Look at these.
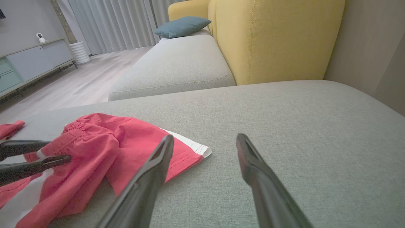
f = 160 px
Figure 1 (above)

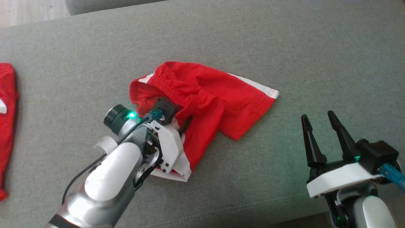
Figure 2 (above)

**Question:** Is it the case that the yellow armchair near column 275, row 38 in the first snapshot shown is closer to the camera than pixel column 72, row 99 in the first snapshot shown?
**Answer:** Yes.

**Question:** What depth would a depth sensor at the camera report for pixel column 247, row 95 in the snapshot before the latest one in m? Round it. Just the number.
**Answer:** 0.39

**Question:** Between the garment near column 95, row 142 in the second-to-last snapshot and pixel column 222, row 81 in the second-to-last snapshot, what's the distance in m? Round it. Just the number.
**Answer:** 0.53

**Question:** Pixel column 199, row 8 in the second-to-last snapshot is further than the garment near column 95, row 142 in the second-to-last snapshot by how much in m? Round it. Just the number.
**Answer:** 2.15

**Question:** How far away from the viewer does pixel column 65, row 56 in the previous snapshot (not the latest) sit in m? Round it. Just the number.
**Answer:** 2.44

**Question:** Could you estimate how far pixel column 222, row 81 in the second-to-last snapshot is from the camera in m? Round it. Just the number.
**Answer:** 0.64

